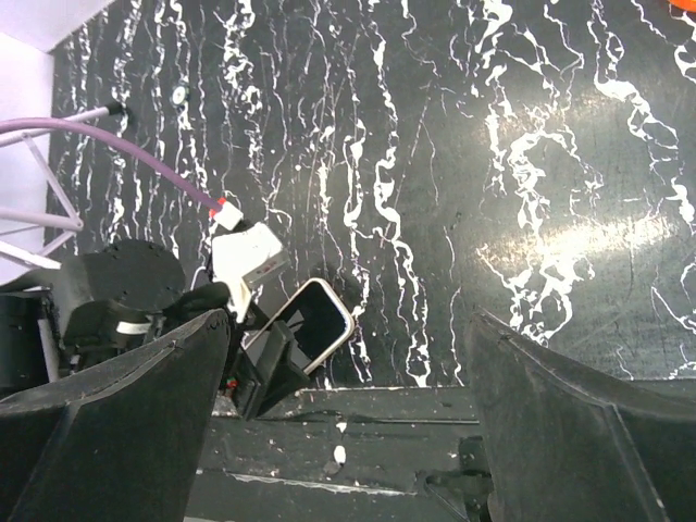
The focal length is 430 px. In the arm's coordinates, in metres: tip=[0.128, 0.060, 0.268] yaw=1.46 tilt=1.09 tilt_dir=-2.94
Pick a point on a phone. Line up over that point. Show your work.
Phone: pixel (320, 321)
Where the gripper would land: (497, 326)
Offset right in the image ~ -0.179 m
Offset up in the image ~ 0.005 m
Image right, in the arm's axes = (cos(yaw), sin(yaw)) = (cos(1.46), sin(1.46)) = (0.111, 0.994)
Image up, in the arm's axes = (-sin(yaw), cos(yaw)) = (-0.994, 0.111)
Move = offset right * image right + offset up * image up = -0.179 * (0.111, 0.994) + 0.005 * (-0.994, 0.111) = (-0.025, -0.177) m
Goal = tip + move = (0.128, 0.060) + (-0.025, -0.177) = (0.103, -0.117) m
Length of the move = sqrt((-0.025)**2 + (-0.177)**2) = 0.179 m
Lined up before moving (within 0.02 m)? 0.179 >= 0.02, so no
